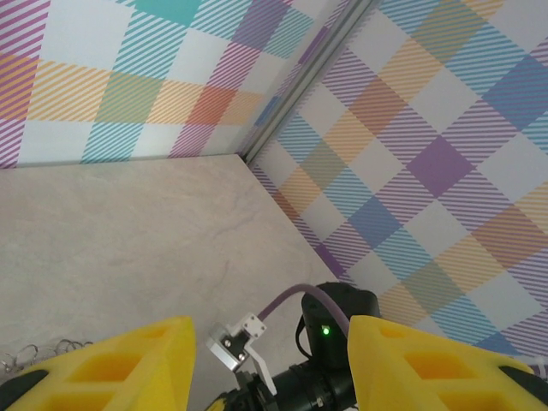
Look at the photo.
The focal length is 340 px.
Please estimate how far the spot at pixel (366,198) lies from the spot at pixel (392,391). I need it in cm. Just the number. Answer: 70.5
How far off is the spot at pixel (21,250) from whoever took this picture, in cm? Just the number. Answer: 39.2
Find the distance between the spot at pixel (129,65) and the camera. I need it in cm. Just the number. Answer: 45.9
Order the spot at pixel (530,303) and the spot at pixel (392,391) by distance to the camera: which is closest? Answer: spot at pixel (392,391)
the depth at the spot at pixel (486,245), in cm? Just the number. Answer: 62.3
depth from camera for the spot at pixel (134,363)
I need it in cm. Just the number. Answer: 7.0
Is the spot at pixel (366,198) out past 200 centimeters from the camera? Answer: No
